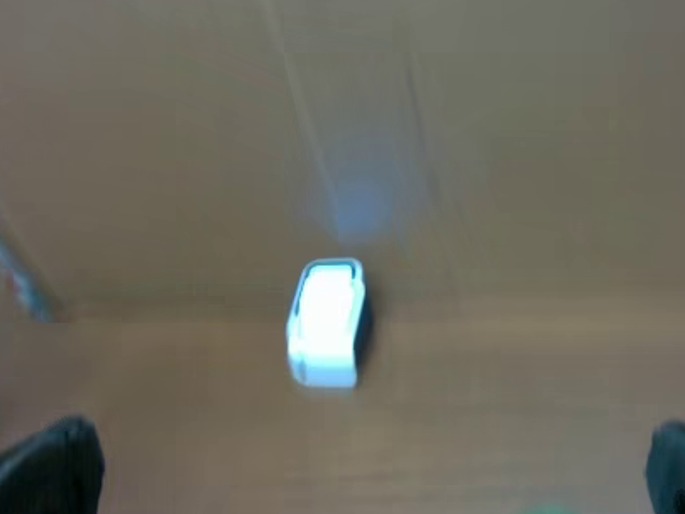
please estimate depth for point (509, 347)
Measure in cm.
66.3 centimeters

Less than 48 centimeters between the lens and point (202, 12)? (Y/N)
N

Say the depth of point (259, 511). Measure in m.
0.577 meters

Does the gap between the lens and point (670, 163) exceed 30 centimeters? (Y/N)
Y

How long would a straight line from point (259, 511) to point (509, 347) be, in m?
0.339 meters

